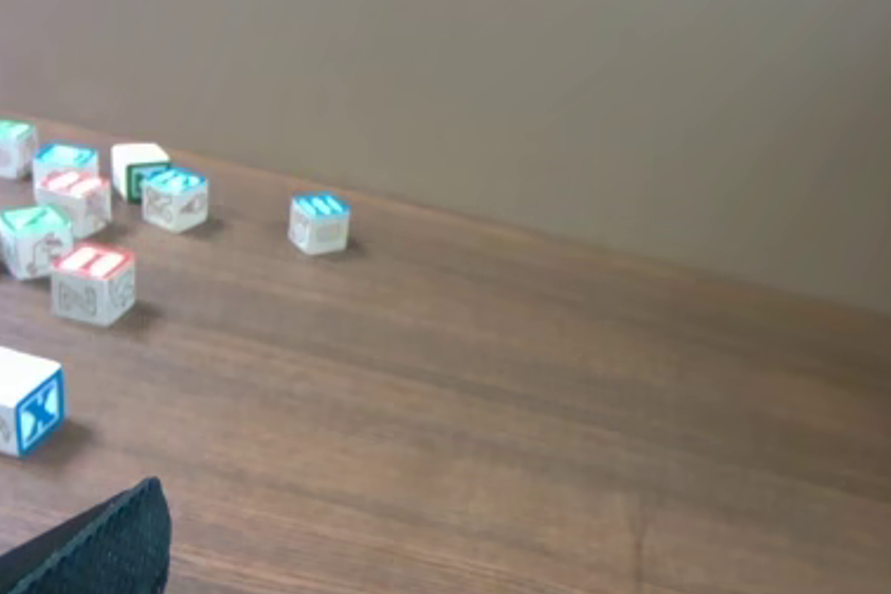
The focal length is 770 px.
<question>How far laterally do the gripper fingers have to travel to be aligned with the pale cube at 3,394, in cm? Number only. Positive means left.</question>
<answer>+21.5</answer>
<question>What advance is still needed to bring the fingertips level with the pale cube at 3,394, in cm? Number only.</question>
<answer>17.8</answer>
